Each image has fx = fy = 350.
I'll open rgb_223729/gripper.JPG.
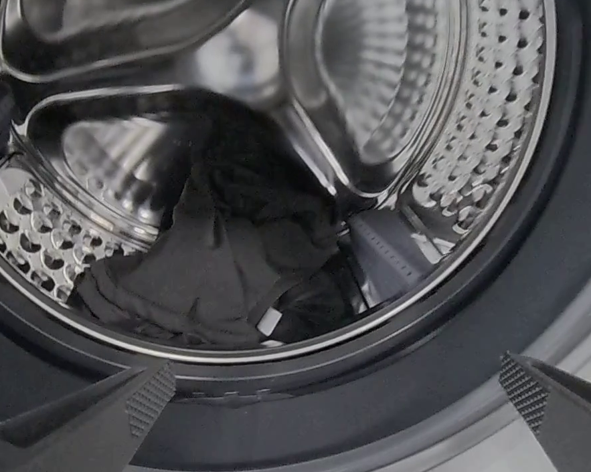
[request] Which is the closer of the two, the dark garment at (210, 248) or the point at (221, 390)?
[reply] the point at (221, 390)
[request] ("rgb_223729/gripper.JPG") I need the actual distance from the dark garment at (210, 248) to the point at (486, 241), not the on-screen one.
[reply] 21.5 centimeters
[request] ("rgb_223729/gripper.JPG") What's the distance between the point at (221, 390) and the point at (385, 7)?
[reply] 37.5 centimeters
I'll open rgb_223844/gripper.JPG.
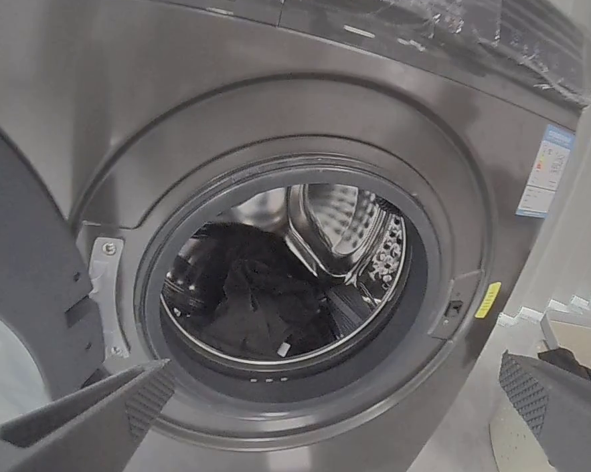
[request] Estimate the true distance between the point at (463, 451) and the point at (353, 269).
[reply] 51.8 centimeters
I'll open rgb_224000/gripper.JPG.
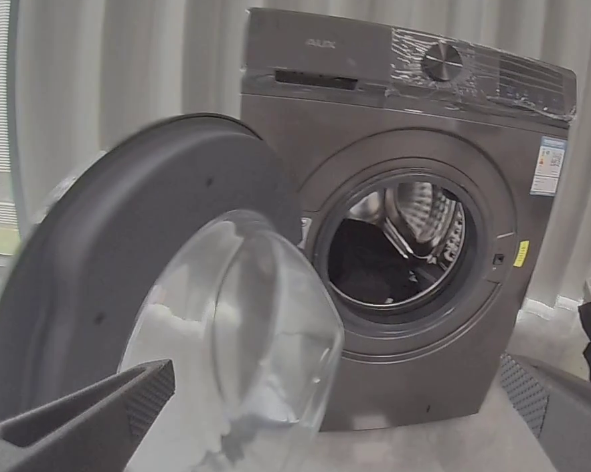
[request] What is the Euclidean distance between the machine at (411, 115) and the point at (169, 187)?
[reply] 39.0 centimeters
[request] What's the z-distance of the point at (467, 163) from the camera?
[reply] 52.2 centimeters
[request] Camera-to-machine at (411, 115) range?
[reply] 48.0 centimeters
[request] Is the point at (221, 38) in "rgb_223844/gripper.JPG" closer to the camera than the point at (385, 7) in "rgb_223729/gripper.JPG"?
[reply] yep
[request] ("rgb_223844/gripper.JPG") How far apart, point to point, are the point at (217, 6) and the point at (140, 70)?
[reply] 6.8 centimeters
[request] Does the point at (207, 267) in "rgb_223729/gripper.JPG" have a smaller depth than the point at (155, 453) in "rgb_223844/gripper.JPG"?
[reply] yep
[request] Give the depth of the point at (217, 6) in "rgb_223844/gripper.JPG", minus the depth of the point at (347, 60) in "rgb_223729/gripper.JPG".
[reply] -12.8 centimeters
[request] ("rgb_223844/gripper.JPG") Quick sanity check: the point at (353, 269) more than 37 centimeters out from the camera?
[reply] yep
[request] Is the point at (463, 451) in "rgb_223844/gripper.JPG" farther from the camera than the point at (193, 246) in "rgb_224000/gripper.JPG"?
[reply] yep
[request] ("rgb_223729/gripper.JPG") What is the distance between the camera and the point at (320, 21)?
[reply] 28.9 centimeters
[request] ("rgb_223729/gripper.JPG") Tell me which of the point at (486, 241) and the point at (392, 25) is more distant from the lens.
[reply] the point at (392, 25)
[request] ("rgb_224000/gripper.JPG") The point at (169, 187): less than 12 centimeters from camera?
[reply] nope
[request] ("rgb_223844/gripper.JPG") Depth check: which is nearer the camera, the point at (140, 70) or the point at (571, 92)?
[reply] the point at (140, 70)
